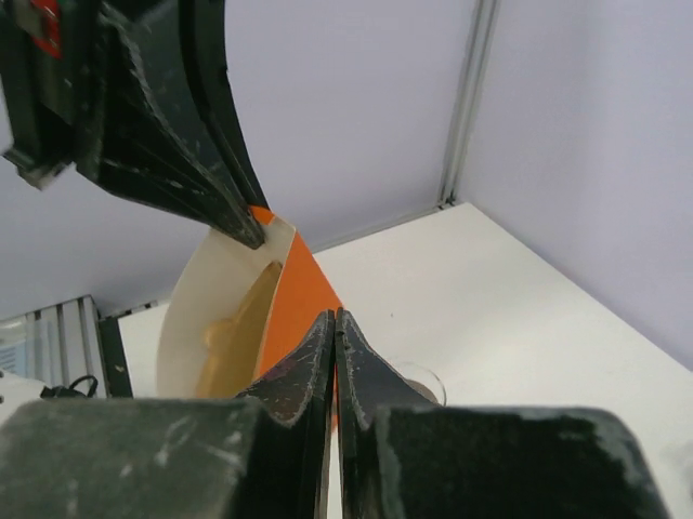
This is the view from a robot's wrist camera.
(1) What's the distance to the spot at pixel x=379, y=367 from the camera position?
(A) 0.039 m
(B) 0.061 m
(C) 0.146 m
(D) 0.094 m
Solution: D
(2) depth of the spot at pixel x=36, y=175
(A) 0.297 m
(B) 0.164 m
Solution: B
(3) what's the real distance the spot at pixel x=475, y=67 to the spot at pixel x=170, y=198
(A) 0.734 m
(B) 0.389 m
Solution: A
(4) Quick one: the spot at pixel x=67, y=324 nearer the lens than the spot at pixel x=170, y=198?
(A) Yes
(B) No
Solution: B
(5) Is it the case that the spot at pixel x=482, y=285 lies farther from the camera than the spot at pixel x=640, y=385?
(A) Yes
(B) No
Solution: A
(6) quick q: the spot at pixel x=475, y=67 under 1.9 m from the cam?
(A) No
(B) Yes
Solution: B
